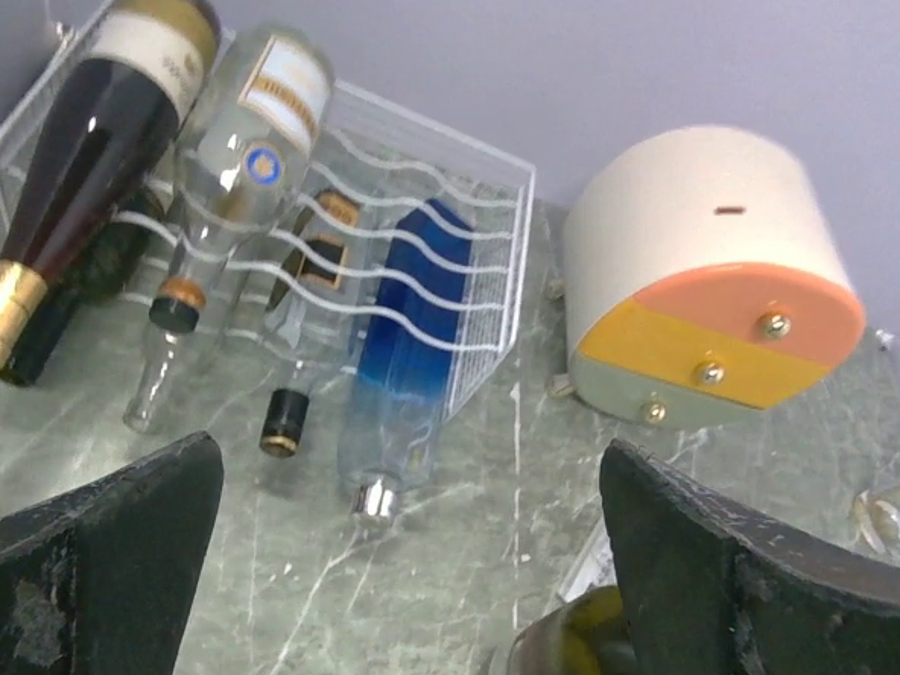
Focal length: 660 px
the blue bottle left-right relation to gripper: left
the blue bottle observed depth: 57 cm
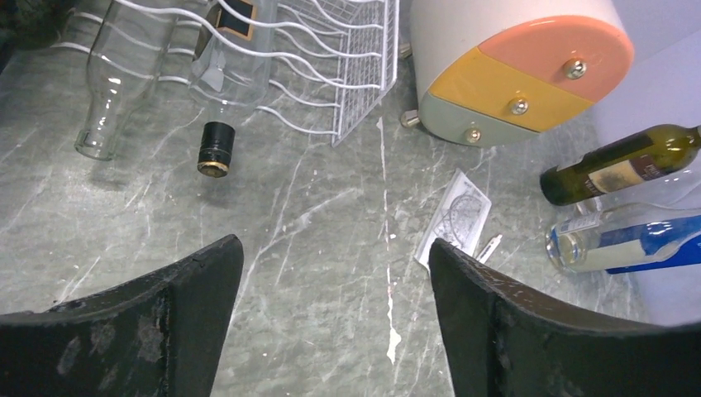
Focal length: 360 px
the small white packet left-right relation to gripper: right
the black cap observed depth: 33 cm
